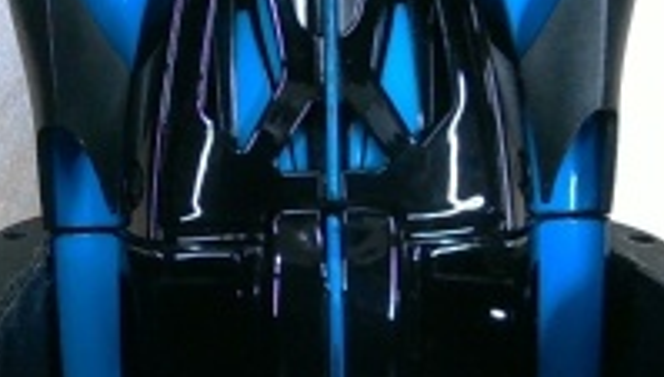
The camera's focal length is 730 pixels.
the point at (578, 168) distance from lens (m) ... 0.07
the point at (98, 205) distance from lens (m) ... 0.07
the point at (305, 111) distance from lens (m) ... 0.06
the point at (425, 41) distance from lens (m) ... 0.06
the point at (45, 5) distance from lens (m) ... 0.06
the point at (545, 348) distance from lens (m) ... 0.07
